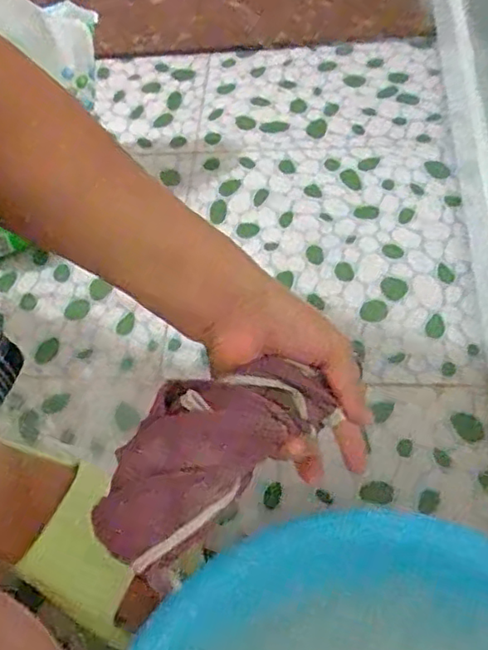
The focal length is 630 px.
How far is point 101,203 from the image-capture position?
35.8cm

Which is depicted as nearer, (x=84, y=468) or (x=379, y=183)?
(x=84, y=468)

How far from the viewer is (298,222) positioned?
0.689m

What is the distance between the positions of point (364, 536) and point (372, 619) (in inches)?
2.05

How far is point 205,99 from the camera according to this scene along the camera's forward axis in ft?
2.684

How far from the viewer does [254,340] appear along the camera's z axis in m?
0.387

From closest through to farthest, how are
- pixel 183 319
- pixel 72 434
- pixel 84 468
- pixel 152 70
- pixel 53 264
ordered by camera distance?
pixel 183 319, pixel 84 468, pixel 72 434, pixel 53 264, pixel 152 70

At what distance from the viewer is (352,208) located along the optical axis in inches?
27.11

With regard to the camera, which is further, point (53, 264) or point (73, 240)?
point (53, 264)

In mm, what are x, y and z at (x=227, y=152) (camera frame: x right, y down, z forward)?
(-19, -205, 752)

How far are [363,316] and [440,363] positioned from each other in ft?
0.285

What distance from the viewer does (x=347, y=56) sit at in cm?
81.5

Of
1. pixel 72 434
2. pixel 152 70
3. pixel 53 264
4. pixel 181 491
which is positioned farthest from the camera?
pixel 152 70

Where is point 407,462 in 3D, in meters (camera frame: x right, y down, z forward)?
(0.138, 0.116, 0.539)

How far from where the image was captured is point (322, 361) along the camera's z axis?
387mm

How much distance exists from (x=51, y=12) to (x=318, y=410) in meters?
0.438

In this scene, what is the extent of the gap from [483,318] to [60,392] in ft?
1.340

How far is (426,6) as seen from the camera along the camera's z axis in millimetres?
879

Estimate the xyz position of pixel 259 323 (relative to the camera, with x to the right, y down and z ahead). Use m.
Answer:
(0.009, -0.001, 0.384)

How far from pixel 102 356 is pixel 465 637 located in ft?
1.288

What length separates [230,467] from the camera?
0.358 m

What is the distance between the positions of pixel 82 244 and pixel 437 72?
594 millimetres

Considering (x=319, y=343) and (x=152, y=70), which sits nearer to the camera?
(x=319, y=343)
